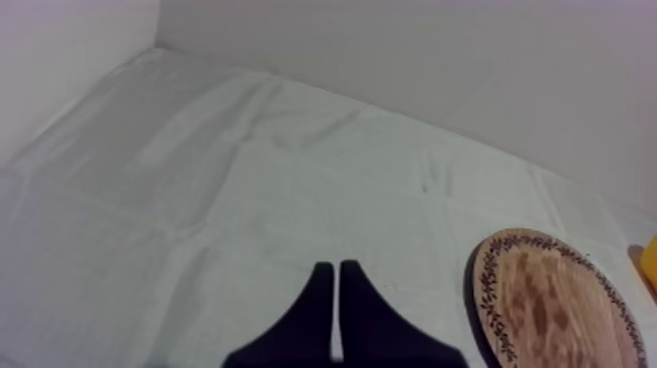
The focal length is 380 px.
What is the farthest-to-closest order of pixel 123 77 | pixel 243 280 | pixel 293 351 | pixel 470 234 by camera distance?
1. pixel 123 77
2. pixel 470 234
3. pixel 243 280
4. pixel 293 351

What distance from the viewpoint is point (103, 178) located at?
1.214ft

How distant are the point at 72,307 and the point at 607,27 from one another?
84.0cm

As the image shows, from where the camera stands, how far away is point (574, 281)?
403 mm

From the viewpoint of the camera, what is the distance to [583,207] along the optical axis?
59.0cm

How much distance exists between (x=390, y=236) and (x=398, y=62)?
34.1 cm

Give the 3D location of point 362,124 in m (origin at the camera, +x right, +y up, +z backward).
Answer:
(0.054, 0.099, -0.594)

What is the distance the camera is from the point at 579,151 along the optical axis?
632 mm

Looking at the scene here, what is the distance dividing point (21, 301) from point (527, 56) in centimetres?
76.9

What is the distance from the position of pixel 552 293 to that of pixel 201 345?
38.1 cm

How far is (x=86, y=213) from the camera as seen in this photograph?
328 mm

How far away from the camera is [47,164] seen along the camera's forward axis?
14.19 inches

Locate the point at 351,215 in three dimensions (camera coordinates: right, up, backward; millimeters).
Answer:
(26, -32, -420)

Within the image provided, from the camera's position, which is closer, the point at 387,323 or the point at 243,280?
the point at 387,323

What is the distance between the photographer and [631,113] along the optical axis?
0.560m

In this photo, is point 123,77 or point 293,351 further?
point 123,77

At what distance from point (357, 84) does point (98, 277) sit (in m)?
0.515

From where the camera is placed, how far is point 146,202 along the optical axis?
36.1 centimetres

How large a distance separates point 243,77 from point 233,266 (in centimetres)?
39.1

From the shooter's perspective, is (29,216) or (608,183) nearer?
(29,216)

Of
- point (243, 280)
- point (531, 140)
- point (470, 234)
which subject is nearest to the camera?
point (243, 280)

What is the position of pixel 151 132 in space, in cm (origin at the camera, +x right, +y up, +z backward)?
(-22.9, 7.0, -44.7)

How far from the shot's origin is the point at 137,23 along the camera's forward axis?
22.33 inches
